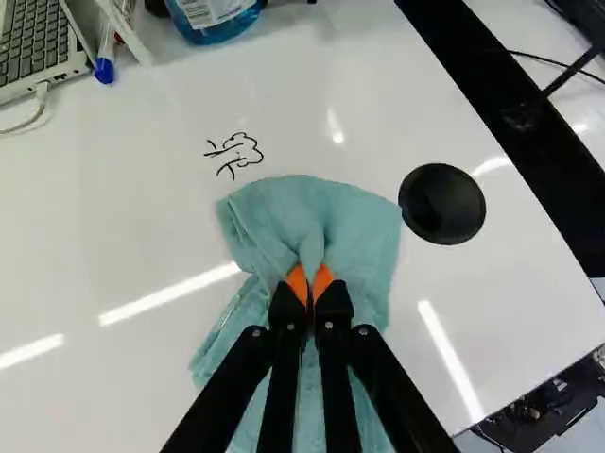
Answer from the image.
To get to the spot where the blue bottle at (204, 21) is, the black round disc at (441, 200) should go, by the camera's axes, 0.26 m to the left, 0.21 m up and 0.02 m forward.
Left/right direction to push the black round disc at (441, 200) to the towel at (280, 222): left.
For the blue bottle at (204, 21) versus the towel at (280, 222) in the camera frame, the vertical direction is up.
